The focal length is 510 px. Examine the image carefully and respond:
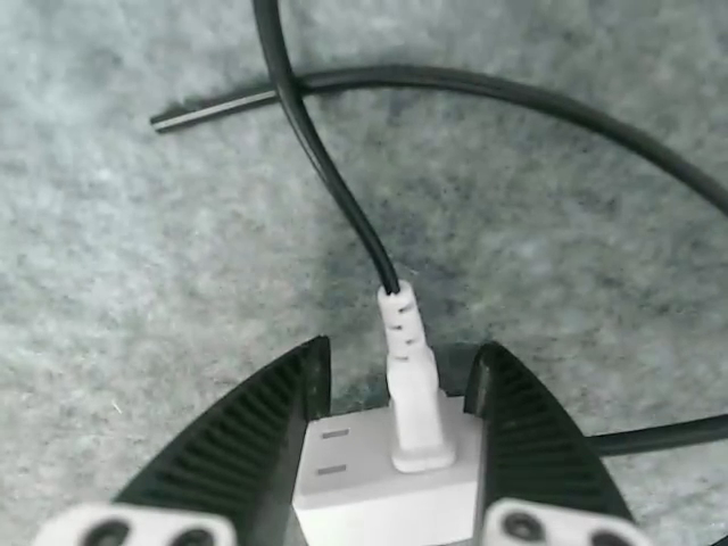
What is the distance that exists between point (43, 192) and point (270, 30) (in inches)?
2.48

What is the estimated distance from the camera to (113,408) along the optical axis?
140 mm

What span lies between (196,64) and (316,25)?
2.4cm

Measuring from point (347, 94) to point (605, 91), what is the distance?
0.157ft

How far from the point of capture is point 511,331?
0.401 feet

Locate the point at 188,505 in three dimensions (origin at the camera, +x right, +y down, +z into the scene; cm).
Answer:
(-2.8, 3.5, 7.8)

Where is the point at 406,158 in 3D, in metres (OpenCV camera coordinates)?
(0.006, -0.023, 0.103)

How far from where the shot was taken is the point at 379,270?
0.098 meters

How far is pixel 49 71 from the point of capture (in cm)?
9.8

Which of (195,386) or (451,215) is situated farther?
(195,386)

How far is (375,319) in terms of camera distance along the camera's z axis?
0.401ft

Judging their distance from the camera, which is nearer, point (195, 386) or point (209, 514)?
point (209, 514)

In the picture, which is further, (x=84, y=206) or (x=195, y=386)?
(x=195, y=386)

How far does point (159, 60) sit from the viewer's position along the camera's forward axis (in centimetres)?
9.6

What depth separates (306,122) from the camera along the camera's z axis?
92 mm

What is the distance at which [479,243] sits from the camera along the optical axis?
11.1 cm
